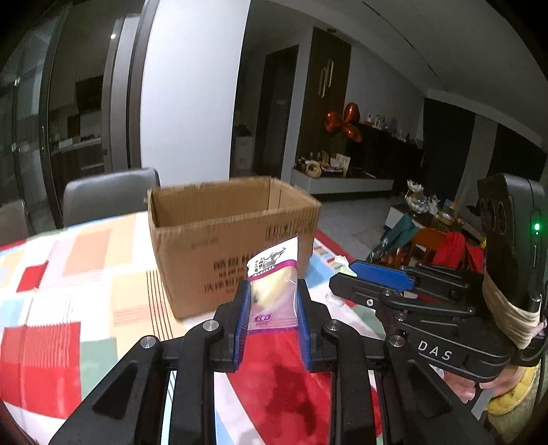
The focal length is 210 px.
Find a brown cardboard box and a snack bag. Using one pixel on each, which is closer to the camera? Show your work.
Brown cardboard box: at (206, 229), depth ≈ 21.9 cm
Snack bag: at (273, 269), depth ≈ 11.7 cm
Comparison: 11.7 < 21.9
Answer: snack bag
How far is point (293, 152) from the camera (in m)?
2.476
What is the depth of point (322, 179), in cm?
230.0
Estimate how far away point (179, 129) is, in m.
1.065
